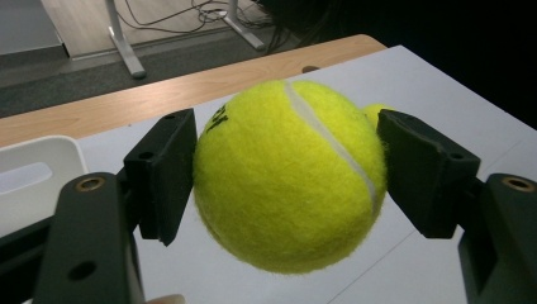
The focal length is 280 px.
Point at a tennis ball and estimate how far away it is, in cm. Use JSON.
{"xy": [289, 167], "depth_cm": 6.4}
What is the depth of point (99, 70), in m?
1.480
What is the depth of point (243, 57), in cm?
178.5
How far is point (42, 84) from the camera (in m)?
1.349
